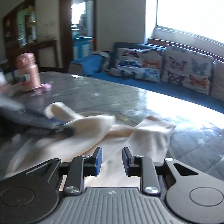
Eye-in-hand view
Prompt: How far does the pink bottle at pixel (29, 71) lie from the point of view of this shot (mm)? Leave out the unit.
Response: 440

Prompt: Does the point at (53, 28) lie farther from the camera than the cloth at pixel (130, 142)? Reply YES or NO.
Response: YES.

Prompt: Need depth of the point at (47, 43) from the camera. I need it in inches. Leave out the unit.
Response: 85.6

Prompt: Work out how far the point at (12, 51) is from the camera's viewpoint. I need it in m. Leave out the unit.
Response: 3.201

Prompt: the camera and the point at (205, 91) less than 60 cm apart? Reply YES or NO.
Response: NO.

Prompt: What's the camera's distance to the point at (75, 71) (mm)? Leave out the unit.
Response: 1422

